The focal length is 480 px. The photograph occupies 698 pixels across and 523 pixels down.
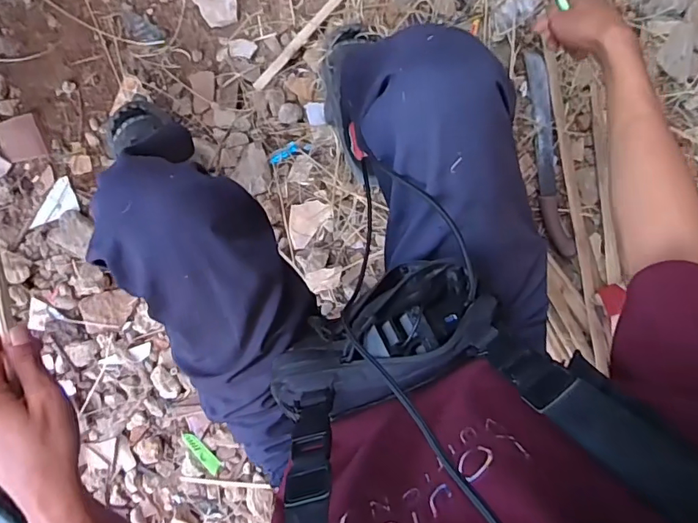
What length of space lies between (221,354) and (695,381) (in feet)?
1.298

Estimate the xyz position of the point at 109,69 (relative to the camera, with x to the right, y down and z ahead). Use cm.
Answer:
(-47.6, -38.2, 96.2)

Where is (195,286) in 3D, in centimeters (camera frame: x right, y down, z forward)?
(-14.0, 2.3, 44.1)

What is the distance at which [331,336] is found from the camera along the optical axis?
1.600 feet

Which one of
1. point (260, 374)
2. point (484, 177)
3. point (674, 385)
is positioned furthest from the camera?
point (260, 374)

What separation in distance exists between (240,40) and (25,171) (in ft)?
1.640

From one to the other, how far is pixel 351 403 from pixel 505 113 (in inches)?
12.03

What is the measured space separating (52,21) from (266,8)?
0.422 m

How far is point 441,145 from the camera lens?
1.425ft

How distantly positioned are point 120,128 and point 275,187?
30.2 centimetres

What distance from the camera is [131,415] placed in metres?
1.011

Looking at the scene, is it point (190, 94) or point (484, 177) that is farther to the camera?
point (190, 94)

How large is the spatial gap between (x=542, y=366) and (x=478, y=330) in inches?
3.07

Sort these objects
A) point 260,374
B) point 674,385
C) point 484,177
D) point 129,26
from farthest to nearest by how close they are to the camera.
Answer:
point 129,26 > point 260,374 > point 484,177 > point 674,385

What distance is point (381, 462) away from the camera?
437 millimetres

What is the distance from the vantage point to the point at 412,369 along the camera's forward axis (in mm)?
436

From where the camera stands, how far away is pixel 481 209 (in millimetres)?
477

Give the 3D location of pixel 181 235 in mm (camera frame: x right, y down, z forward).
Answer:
(-146, -23, 421)

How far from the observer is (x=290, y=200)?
38.90 inches

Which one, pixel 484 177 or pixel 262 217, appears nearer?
pixel 484 177

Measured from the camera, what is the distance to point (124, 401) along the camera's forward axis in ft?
3.303

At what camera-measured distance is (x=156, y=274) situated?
426 millimetres

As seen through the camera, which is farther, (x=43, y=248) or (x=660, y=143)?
(x=43, y=248)
